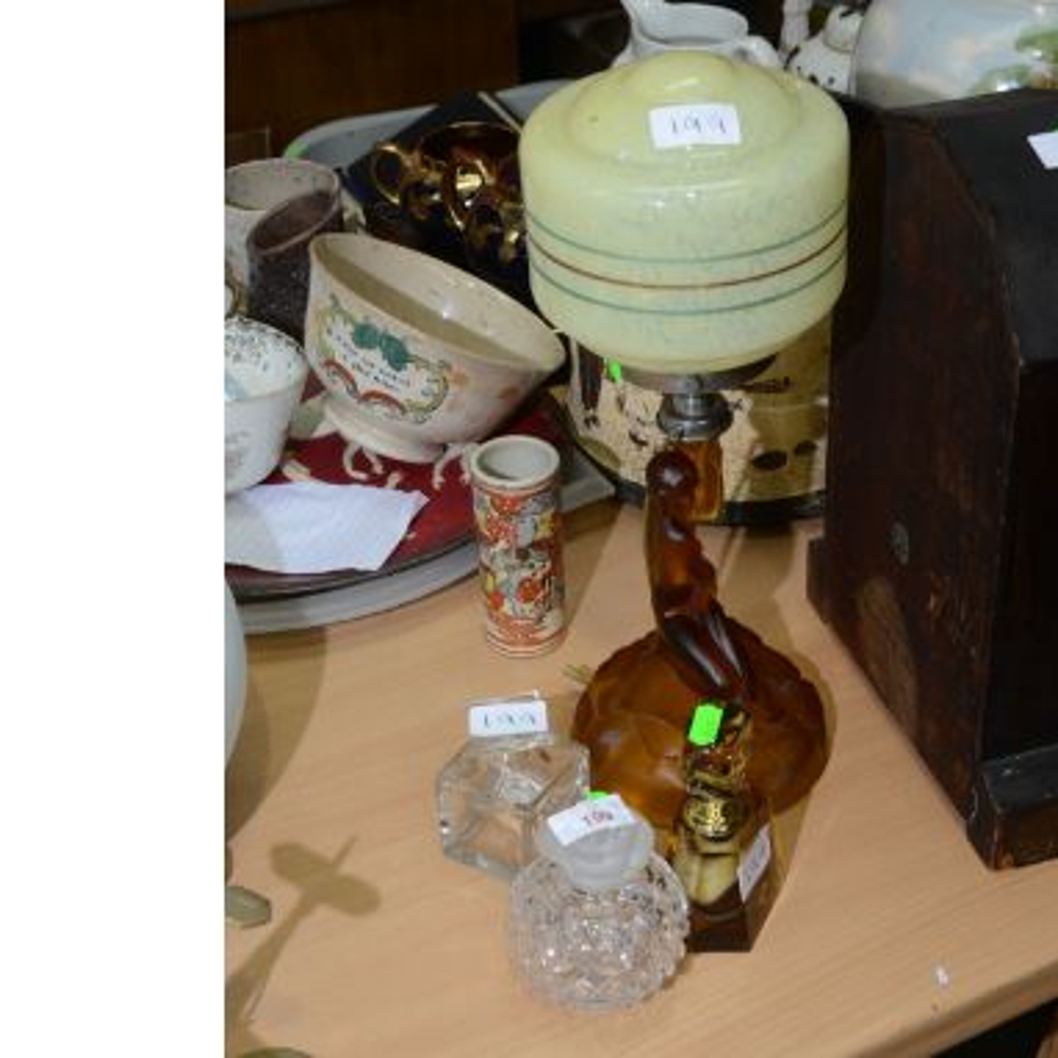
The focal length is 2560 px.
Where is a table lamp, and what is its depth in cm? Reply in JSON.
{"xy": [691, 322], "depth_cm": 110.4}
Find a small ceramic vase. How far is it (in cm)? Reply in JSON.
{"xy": [519, 544], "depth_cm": 130.1}
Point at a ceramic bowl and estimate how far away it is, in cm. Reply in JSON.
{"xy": [416, 347], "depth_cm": 136.2}
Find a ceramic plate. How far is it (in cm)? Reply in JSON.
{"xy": [386, 472], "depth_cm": 143.1}
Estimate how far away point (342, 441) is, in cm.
145.4
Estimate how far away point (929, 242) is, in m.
1.16
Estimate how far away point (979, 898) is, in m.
1.21
